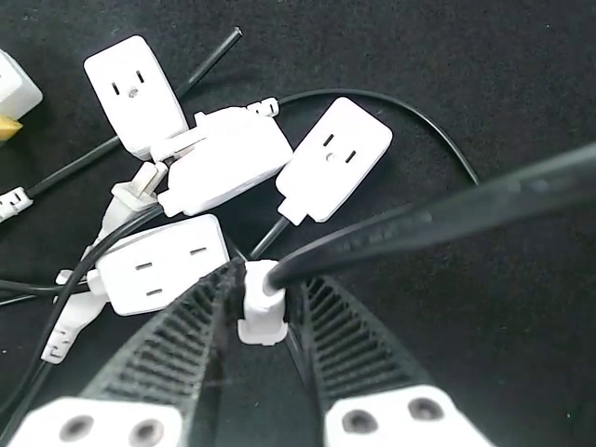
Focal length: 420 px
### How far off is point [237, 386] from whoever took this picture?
7.1 inches.

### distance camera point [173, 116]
7.3 inches.

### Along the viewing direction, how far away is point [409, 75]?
8.1 inches.

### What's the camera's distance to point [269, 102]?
7.6 inches.

